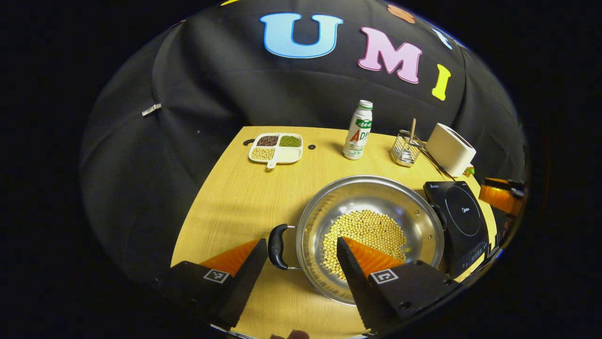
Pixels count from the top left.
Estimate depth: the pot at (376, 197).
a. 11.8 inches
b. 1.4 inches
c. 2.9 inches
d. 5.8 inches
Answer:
a
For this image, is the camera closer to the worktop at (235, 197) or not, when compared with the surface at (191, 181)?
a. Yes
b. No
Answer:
a
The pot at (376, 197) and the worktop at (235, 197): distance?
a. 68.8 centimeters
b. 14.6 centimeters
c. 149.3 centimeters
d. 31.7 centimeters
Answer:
d
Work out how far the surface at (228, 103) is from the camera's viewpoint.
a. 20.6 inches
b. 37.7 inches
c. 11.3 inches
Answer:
a
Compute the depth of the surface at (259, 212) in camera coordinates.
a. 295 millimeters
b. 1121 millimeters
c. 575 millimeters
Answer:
a
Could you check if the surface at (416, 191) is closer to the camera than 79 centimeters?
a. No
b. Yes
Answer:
b
